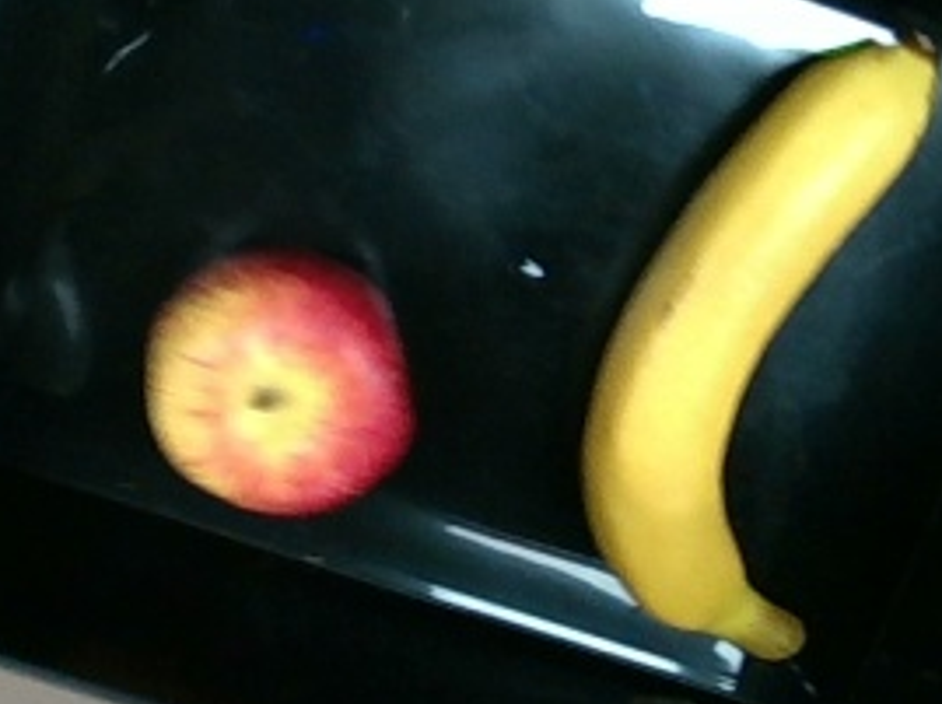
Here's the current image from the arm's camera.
Putting the banana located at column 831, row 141 into the spot the apple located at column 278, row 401 currently occupies means moving it which way in the image, left or right?
left

Reading the scene right to left like a line of text, which comes first, the banana or the apple?
the banana

Trimming the image upward from its lower edge, which of the banana or the apple is the first to be trimmed off?
the apple

